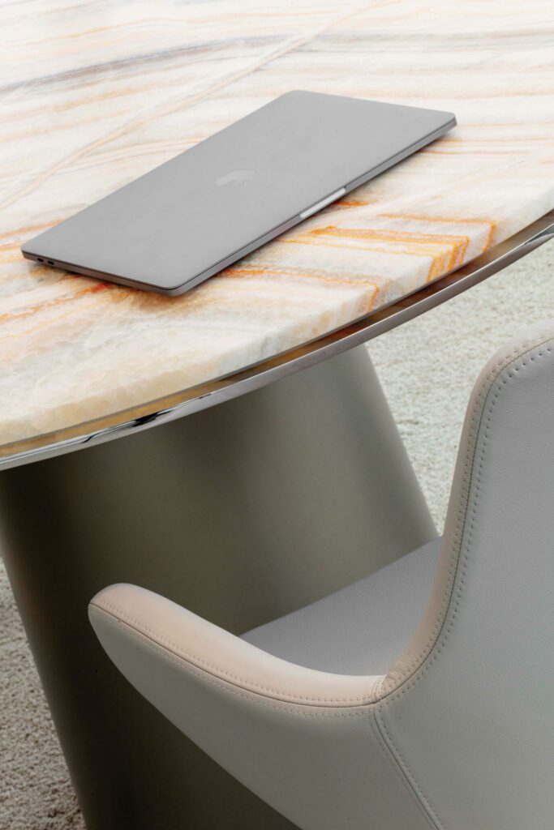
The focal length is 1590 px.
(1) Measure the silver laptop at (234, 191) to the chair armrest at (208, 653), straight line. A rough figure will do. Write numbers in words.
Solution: three hundred fifty-eight millimetres
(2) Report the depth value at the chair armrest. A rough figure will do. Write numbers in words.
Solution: one thousand one hundred fifty millimetres
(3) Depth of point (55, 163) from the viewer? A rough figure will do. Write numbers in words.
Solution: one thousand four hundred seventy-three millimetres
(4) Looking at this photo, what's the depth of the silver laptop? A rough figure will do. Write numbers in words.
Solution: one thousand two hundred thirty-five millimetres
